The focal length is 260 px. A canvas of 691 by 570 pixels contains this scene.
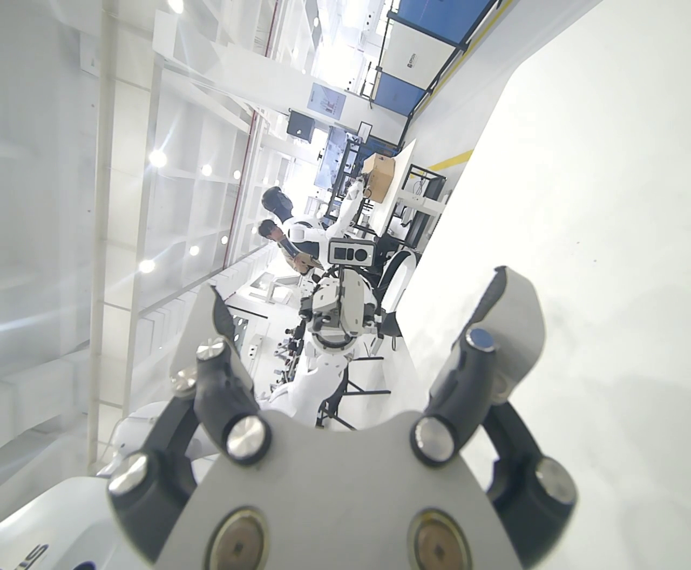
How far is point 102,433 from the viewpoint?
3.758m

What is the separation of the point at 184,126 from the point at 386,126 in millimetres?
3506

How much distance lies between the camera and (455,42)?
2928 millimetres

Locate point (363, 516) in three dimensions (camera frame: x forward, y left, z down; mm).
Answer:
(46, -3, 47)

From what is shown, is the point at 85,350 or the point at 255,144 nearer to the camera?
the point at 85,350

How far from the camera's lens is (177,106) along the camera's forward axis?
3.415 metres

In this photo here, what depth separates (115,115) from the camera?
277.1 cm

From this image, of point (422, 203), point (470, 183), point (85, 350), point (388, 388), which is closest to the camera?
point (470, 183)

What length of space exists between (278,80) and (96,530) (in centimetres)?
461.9

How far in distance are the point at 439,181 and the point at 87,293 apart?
15.317 ft

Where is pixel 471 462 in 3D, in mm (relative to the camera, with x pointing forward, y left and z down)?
(268, -134, 211)

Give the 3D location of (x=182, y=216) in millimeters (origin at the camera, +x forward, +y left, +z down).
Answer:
(4029, 2830, -937)

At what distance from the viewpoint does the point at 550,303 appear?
245mm

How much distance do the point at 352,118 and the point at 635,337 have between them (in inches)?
192.43

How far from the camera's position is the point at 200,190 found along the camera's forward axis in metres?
4.316

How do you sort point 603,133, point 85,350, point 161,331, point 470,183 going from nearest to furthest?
point 603,133 < point 470,183 < point 85,350 < point 161,331

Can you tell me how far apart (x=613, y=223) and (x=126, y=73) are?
4.312m

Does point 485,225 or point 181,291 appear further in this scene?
point 181,291

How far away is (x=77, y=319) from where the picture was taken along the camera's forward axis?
3216 mm

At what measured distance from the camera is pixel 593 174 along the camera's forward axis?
247 millimetres

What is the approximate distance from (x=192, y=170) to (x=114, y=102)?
1.244 metres

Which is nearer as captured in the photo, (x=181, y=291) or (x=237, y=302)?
(x=181, y=291)

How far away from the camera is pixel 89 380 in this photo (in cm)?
340.7
